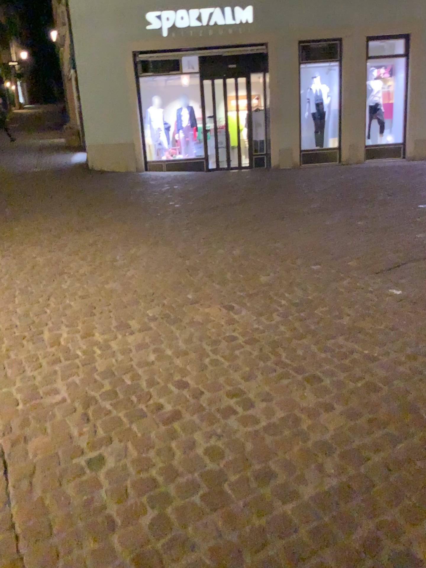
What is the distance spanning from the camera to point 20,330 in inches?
119

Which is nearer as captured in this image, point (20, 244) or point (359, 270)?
point (359, 270)

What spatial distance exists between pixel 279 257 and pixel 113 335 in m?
1.97

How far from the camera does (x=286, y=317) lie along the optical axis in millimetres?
3189

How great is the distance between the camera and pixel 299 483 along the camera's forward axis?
1772mm

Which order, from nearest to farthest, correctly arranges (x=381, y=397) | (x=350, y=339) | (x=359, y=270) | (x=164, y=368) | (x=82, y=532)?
(x=82, y=532) < (x=381, y=397) < (x=164, y=368) < (x=350, y=339) < (x=359, y=270)

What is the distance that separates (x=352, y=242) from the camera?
4.80 metres

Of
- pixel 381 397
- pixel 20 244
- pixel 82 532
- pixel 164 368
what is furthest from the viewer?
pixel 20 244

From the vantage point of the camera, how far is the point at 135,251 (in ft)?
15.1

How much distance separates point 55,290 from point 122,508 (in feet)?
7.50

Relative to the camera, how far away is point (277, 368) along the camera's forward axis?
257 cm

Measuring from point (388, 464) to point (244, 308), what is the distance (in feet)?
5.35

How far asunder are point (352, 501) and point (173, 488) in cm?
66

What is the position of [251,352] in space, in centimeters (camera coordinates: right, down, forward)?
(23, 44, 274)

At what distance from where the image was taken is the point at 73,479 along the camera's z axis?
1813 millimetres

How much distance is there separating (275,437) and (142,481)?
59 centimetres

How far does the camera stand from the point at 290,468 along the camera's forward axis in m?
1.85

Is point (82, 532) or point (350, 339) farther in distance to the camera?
point (350, 339)

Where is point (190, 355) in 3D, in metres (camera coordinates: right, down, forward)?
(-0.12, 0.45, 2.73)

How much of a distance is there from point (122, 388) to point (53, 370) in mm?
444

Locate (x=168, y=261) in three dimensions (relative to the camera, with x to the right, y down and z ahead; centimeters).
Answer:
(-40, -15, 428)

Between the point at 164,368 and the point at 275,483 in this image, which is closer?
the point at 275,483

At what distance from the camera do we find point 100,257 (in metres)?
4.41
